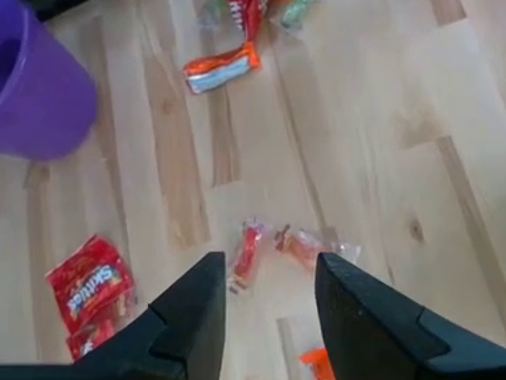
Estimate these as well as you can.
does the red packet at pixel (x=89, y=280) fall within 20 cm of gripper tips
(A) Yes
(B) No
B
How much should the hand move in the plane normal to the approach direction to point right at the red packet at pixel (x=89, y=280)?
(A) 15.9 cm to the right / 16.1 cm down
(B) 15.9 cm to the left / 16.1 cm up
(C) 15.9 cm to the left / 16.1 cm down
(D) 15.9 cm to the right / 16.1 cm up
C
